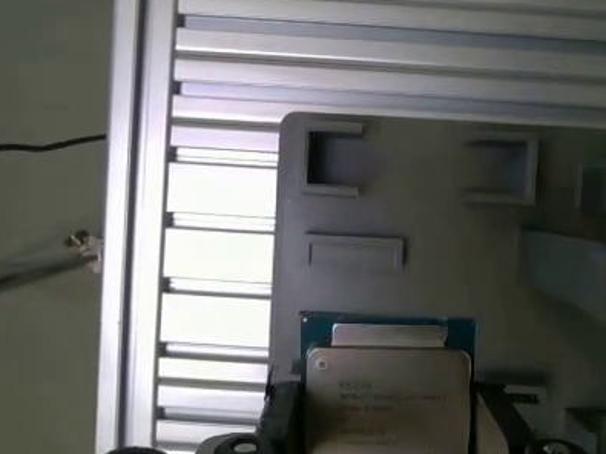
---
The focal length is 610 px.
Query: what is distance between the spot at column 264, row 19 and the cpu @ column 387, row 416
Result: 27.4 centimeters
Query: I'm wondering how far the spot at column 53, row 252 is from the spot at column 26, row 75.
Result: 35.7 centimeters
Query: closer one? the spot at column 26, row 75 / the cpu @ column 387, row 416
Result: The cpu @ column 387, row 416
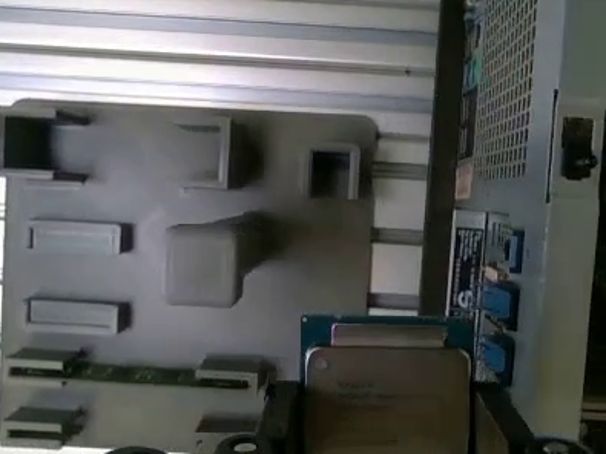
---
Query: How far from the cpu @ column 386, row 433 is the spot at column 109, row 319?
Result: 24.3 centimeters
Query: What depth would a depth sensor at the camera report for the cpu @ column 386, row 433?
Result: 15.6 centimeters
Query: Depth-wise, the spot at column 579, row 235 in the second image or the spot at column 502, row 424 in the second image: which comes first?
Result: The spot at column 502, row 424 in the second image
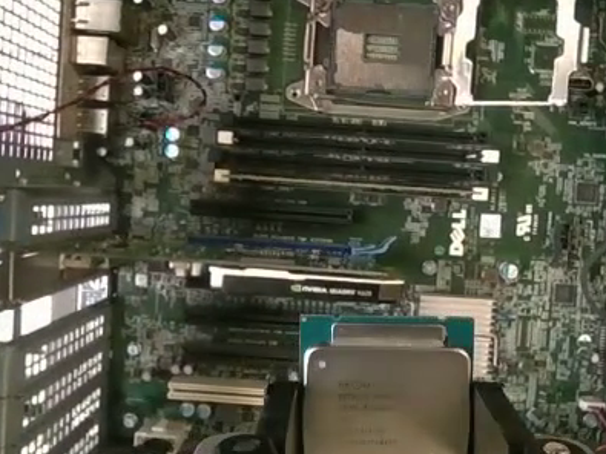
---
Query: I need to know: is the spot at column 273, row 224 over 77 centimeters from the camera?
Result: No
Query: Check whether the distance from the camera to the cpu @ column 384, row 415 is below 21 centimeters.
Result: Yes
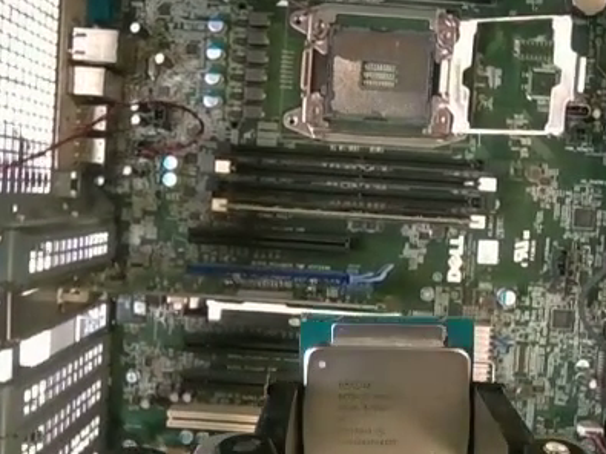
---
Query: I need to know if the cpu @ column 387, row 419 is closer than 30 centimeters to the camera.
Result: Yes
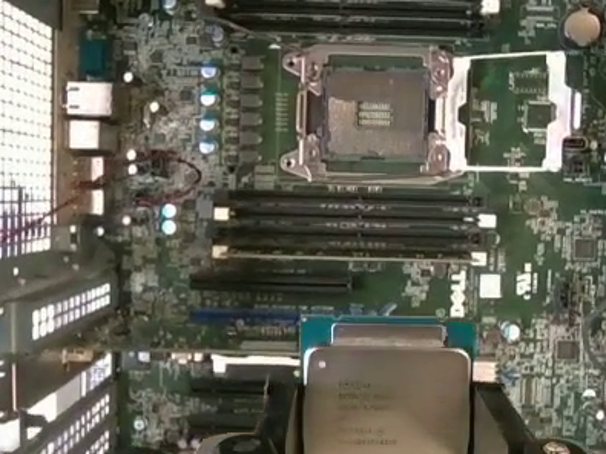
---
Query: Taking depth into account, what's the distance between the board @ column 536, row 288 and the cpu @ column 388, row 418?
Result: 21.4 centimeters
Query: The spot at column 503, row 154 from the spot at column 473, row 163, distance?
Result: 1.8 centimeters
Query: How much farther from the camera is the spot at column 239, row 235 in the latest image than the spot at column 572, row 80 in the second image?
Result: 15.1 centimeters
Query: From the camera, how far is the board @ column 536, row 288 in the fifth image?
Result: 33.9 centimeters
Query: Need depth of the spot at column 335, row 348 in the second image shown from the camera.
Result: 15.5 centimeters
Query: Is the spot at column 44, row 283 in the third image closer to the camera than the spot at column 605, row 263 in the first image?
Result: No
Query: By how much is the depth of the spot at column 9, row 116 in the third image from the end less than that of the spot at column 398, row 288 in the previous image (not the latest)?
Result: 7.4 centimeters
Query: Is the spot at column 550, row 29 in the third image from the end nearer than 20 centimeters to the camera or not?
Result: No
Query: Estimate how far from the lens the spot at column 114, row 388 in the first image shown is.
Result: 37.6 centimeters
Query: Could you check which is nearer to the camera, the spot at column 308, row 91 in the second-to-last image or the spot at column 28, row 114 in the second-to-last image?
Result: The spot at column 28, row 114 in the second-to-last image
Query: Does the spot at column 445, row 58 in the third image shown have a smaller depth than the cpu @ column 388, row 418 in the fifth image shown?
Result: No
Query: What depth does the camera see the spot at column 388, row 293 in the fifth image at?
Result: 34.3 centimeters
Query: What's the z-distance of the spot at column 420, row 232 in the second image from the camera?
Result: 36.1 centimeters
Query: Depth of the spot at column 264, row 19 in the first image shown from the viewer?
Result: 36.2 centimeters
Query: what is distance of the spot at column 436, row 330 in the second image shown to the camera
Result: 15.9 centimeters
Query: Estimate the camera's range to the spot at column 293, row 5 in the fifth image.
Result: 33.5 centimeters
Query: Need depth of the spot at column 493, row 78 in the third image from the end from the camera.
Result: 33.5 centimeters
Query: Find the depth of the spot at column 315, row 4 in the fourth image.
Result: 33.7 centimeters
